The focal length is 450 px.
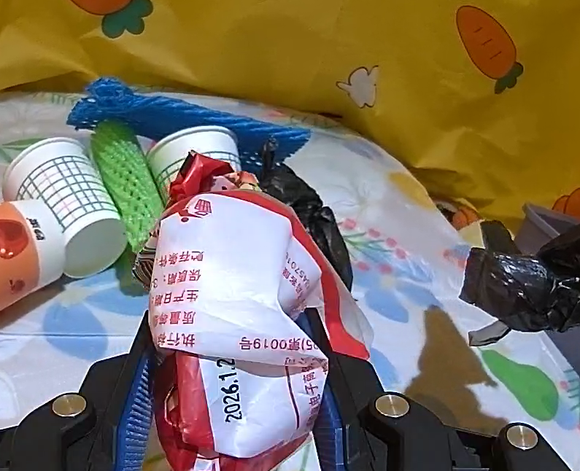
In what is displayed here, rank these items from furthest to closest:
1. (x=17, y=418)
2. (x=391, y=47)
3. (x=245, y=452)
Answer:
(x=391, y=47) → (x=17, y=418) → (x=245, y=452)

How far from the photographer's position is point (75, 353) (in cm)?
21.6

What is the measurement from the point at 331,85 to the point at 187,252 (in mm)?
460

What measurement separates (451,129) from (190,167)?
0.624 m

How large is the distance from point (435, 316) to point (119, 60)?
1.464 ft

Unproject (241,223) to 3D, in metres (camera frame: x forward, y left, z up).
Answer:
(0.102, 0.011, 0.003)

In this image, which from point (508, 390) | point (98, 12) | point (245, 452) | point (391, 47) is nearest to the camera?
point (245, 452)

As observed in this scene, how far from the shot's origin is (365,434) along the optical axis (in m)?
0.074

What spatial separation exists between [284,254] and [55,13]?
1.559 ft

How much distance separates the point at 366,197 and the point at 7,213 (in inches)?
13.37

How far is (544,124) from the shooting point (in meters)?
0.656

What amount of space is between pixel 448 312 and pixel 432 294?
2.2 centimetres

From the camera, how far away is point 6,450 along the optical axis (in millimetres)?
61

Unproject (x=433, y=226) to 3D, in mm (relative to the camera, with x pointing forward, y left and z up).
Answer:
(461, -155, 9)

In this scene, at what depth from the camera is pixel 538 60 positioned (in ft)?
1.991

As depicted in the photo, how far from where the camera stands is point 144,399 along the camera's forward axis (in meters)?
0.086

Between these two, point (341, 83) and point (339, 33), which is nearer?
point (339, 33)

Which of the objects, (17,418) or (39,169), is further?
(39,169)

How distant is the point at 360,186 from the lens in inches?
18.29

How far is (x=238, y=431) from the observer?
0.082 metres

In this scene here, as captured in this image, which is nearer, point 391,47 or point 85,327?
point 85,327

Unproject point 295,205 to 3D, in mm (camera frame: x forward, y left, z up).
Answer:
(300, -4, 20)

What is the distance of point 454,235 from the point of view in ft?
1.533
